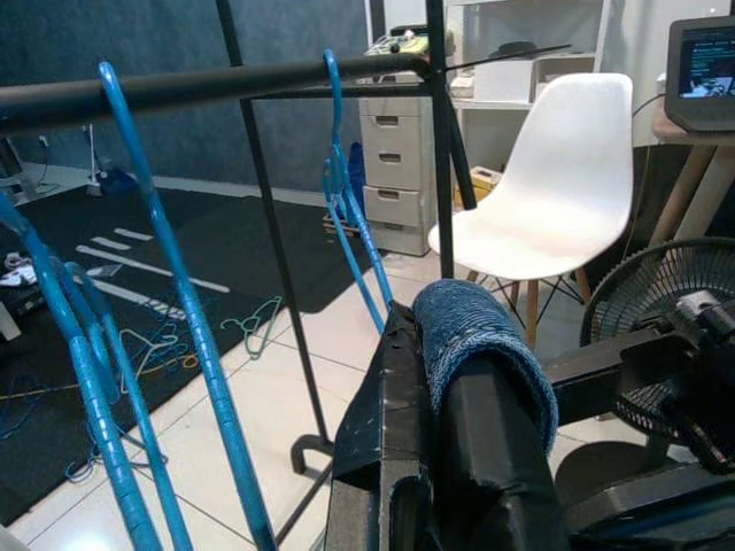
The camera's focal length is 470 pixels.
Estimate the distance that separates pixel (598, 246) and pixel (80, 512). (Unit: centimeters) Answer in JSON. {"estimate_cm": 121.0}
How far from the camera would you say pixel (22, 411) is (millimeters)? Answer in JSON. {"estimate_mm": 1177}
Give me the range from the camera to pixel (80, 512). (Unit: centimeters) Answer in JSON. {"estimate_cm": 95.3}
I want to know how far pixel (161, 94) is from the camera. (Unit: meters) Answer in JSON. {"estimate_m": 0.233}
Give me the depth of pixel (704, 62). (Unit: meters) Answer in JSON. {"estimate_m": 0.965}
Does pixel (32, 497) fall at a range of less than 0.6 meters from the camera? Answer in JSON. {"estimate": false}
